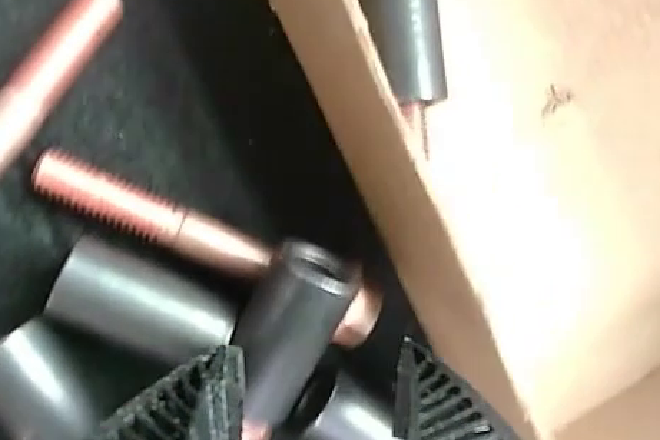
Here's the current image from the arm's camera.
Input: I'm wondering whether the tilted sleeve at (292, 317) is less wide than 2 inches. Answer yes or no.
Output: yes
